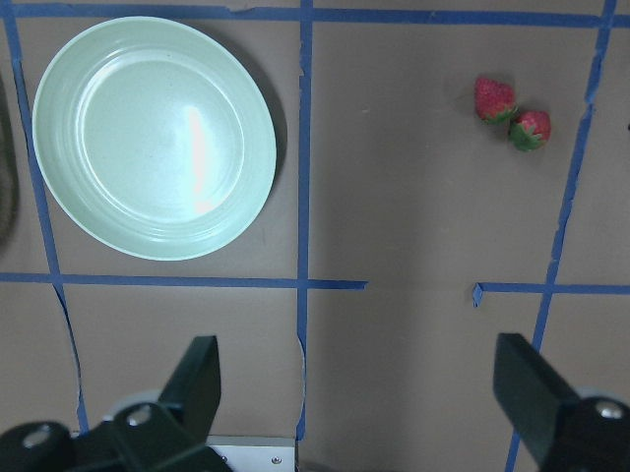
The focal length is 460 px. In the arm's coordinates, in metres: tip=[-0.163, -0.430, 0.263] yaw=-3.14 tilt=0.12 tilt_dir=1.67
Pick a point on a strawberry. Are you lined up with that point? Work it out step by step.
Strawberry: at (495, 102)
Where the gripper would land: (338, 182)
Gap right in the picture ≈ 0.123 m
Gap up in the picture ≈ 0.068 m
Picture right, in the arm's axes = (cos(yaw), sin(yaw)) = (cos(-3.14), sin(-3.14)) = (-1.000, -0.002)
Picture up, in the arm's axes = (-sin(yaw), cos(yaw)) = (0.002, -1.000)
Move = gap right · picture right + gap up · picture up = 0.123 · (-1.000, -0.002) + 0.068 · (0.002, -1.000) = (-0.123, -0.068) m
New position = tip + move = (-0.163, -0.430) + (-0.123, -0.068) = (-0.286, -0.498) m
Distance to move = √((-0.123)² + (-0.068)²) = 0.141 m
Lined up (within 0.02 m)? 0.141 ≥ 0.02, so no
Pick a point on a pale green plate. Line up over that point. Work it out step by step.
Pale green plate: at (154, 138)
Where the gripper would land: (338, 182)
Gap right in the picture ≈ -0.157 m
Gap up in the picture ≈ 0.042 m
Picture right, in the arm's axes = (cos(yaw), sin(yaw)) = (cos(-3.14), sin(-3.14)) = (-1.000, -0.002)
Picture up, in the arm's axes = (-sin(yaw), cos(yaw)) = (0.002, -1.000)
Move = gap right · picture right + gap up · picture up = -0.157 · (-1.000, -0.002) + 0.042 · (0.002, -1.000) = (0.157, -0.042) m
New position = tip + move = (-0.163, -0.430) + (0.157, -0.042) = (-0.006, -0.472) m
Distance to move = √(0.157² + (-0.042)²) = 0.163 m
Lined up before the move (within 0.02 m)? 0.163 ≥ 0.02, so no
